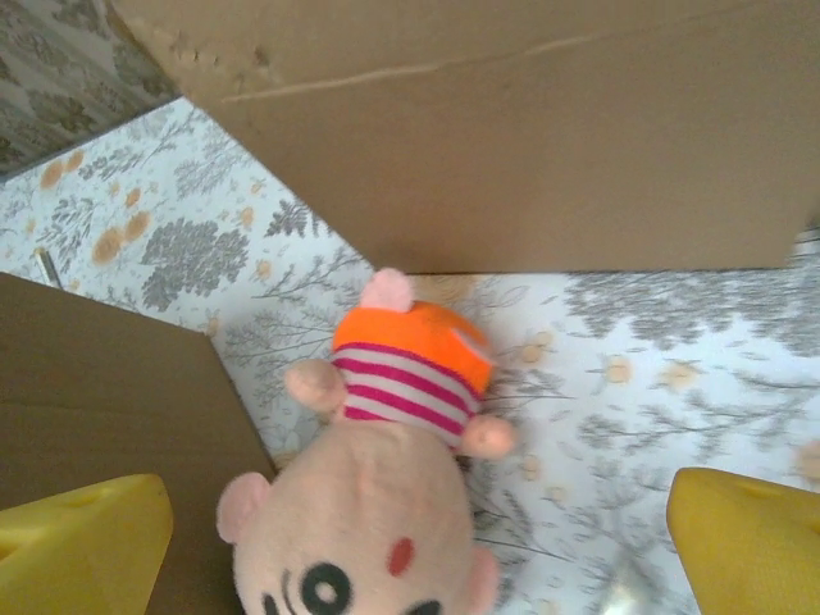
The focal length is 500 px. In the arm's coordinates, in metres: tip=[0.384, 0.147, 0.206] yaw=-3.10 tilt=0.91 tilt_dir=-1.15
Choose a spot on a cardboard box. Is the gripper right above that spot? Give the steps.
Cardboard box: at (479, 135)
Going straight down, the gripper lands at: (576, 502)
Offset right in the picture ≈ 0.002 m
Offset up in the picture ≈ 0.125 m
Picture right, in the arm's axes = (cos(yaw), sin(yaw)) = (cos(-3.10), sin(-3.10)) = (-0.999, -0.042)
Picture up, in the arm's axes = (-sin(yaw), cos(yaw)) = (0.042, -0.999)
Move = offset right × picture right + offset up × picture up = 0.002 × (-0.999, -0.042) + 0.125 × (0.042, -0.999) = (0.003, -0.125) m
Target = tip + move = (0.384, 0.147) + (0.003, -0.125) = (0.387, 0.022) m
Length of the move = √(0.003² + (-0.125)²) = 0.125 m
Lined up (within 0.02 m)? 0.125 ≥ 0.02, so no
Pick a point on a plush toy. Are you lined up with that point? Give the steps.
Plush toy: at (363, 525)
Going straight down, the gripper lands at: (576, 502)
Offset right in the picture ≈ -0.071 m
Offset up in the picture ≈ -0.008 m
Picture right, in the arm's axes = (cos(yaw), sin(yaw)) = (cos(-3.10), sin(-3.10)) = (-0.999, -0.042)
Picture up, in the arm's axes = (-sin(yaw), cos(yaw)) = (0.042, -0.999)
Move = offset right × picture right + offset up × picture up = -0.071 × (-0.999, -0.042) + (-0.008) × (0.042, -0.999) = (0.071, 0.011) m
Target = tip + move = (0.384, 0.147) + (0.071, 0.011) = (0.455, 0.158) m
Length of the move = √(0.071² + 0.011²) = 0.072 m
Lined up (within 0.02 m)? 0.072 ≥ 0.02, so no
